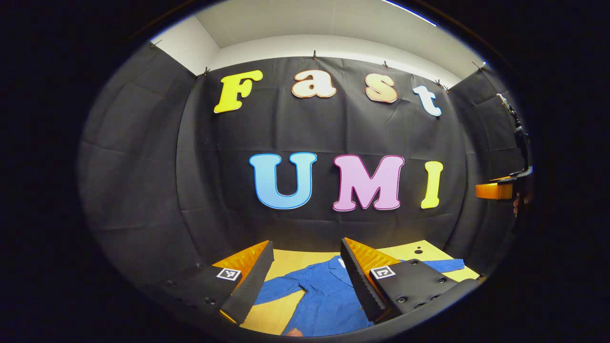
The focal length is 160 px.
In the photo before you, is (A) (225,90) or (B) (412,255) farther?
(A) (225,90)

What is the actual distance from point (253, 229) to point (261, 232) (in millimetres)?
56

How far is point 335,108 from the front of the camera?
2.233 feet

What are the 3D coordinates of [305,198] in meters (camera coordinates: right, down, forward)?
(0.007, 0.134, 0.735)

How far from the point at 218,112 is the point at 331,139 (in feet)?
2.23

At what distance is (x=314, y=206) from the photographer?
2.413 feet

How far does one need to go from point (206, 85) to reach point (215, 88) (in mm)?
88

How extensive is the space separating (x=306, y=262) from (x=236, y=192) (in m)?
0.58

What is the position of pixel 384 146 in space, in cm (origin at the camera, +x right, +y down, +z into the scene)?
(38.8, -15.5, 65.1)

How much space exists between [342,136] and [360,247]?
645mm

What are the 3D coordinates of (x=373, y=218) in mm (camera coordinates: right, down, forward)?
(350, 254, 688)

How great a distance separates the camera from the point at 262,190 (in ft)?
2.50

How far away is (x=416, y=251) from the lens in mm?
596

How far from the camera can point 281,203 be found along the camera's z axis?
2.477 feet

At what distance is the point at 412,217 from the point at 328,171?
1.873ft

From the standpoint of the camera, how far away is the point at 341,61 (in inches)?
25.65

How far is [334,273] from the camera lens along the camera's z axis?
0.56m

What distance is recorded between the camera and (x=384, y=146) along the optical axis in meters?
0.65

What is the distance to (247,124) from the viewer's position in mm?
738
